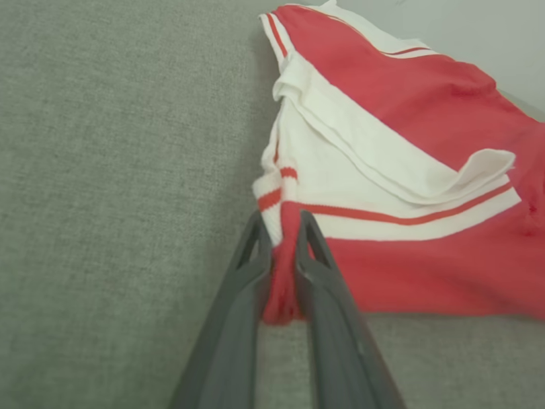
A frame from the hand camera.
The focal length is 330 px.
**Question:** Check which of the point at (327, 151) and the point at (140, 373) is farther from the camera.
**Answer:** point at (327, 151)

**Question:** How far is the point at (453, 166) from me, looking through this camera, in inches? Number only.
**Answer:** 7.9

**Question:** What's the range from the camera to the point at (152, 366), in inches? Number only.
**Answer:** 3.9

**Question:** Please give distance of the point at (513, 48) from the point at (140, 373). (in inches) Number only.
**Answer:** 30.0

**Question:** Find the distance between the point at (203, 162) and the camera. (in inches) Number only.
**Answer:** 5.6

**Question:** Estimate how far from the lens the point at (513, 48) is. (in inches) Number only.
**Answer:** 22.9

